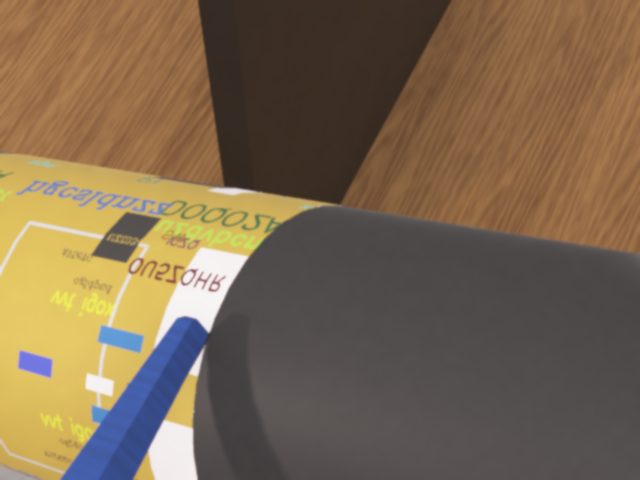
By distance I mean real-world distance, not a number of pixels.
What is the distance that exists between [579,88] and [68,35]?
75.5 centimetres

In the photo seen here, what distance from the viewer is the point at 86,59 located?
2.01 meters

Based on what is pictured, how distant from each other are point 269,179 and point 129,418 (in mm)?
1246

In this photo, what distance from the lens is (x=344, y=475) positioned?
0.28m

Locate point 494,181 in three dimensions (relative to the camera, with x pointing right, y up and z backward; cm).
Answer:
(23.8, 8.0, -186.6)

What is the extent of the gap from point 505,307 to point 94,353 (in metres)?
0.10

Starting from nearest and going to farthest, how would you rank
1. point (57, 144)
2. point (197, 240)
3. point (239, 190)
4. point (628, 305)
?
point (628, 305), point (197, 240), point (239, 190), point (57, 144)

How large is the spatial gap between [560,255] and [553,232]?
155.4 cm

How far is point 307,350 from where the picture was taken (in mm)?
287

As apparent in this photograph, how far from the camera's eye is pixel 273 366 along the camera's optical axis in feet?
0.95

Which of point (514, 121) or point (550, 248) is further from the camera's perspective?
point (514, 121)

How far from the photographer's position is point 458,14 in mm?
2043

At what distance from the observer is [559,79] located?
196.5 centimetres

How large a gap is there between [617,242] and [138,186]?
151.7 centimetres

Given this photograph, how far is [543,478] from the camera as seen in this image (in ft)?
0.84

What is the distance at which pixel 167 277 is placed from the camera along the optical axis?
1.033ft

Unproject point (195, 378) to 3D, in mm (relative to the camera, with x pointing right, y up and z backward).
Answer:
(-27, -30, -301)

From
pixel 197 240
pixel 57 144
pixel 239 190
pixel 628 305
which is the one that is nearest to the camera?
pixel 628 305

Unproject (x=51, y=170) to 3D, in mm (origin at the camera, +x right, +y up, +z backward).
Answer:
(-73, 19, -371)

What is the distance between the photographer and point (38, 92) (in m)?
1.98

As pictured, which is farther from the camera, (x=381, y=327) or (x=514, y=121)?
(x=514, y=121)

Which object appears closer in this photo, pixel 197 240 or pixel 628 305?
pixel 628 305

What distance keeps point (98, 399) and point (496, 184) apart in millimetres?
1575
